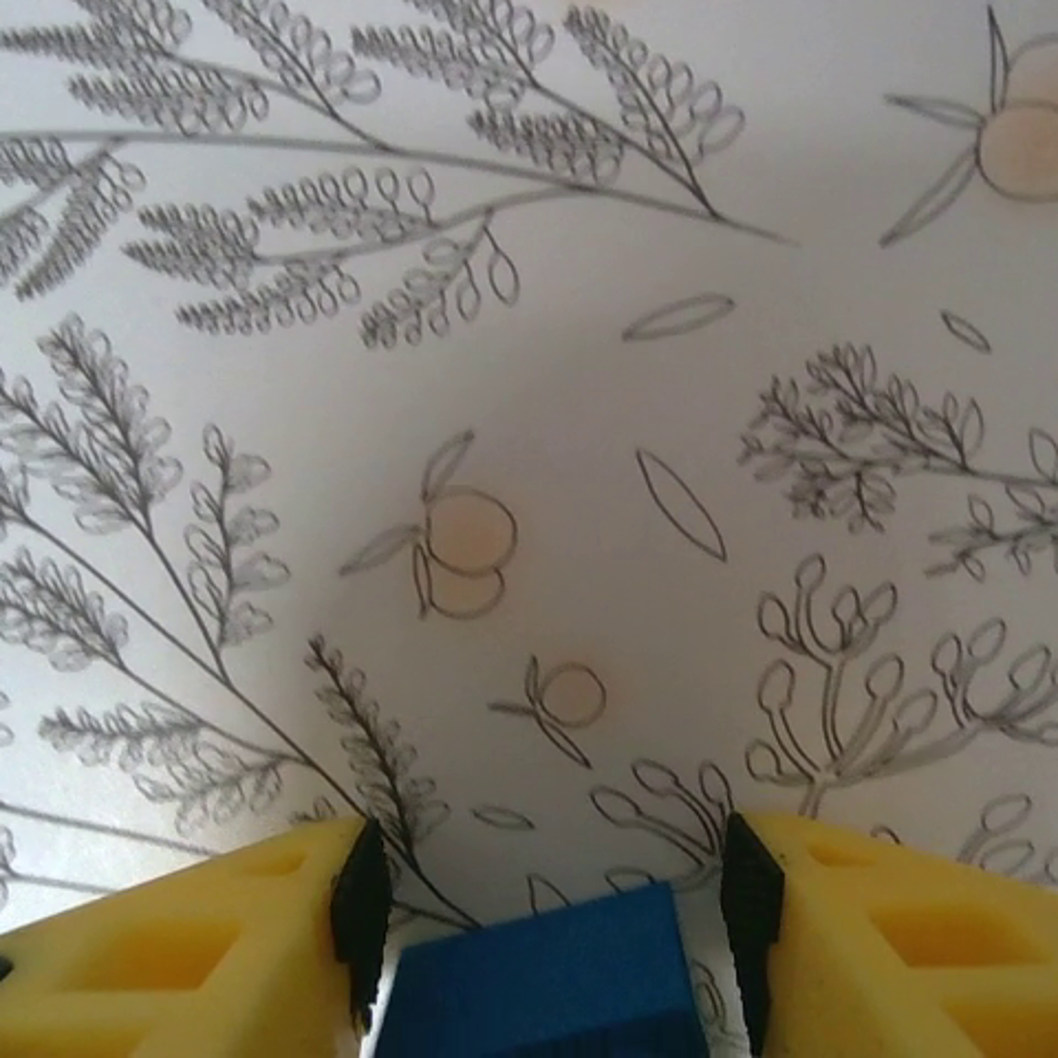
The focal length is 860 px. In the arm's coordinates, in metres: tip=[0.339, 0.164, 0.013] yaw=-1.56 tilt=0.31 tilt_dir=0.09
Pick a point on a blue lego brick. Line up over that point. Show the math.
Blue lego brick: at (589, 979)
Spot straight below the gripper: (559, 852)
Offset right in the image ~ 0.003 m
Offset up in the image ~ -0.008 m
Image right, in the arm's axes = (cos(yaw), sin(yaw)) = (cos(-1.56), sin(-1.56)) = (0.011, -1.000)
Image up, in the arm's axes = (-sin(yaw), cos(yaw)) = (1.000, 0.011)
Move = offset right * image right + offset up * image up = 0.003 * (0.011, -1.000) + (-0.008) * (1.000, 0.011) = (-0.008, -0.003) m
Goal = tip + move = (0.339, 0.164) + (-0.008, -0.003) = (0.331, 0.161) m
Distance to move = sqrt((-0.008)**2 + (-0.003)**2) = 0.009 m
Already lined up (within 0.02 m)? 0.009 < 0.02, so yes
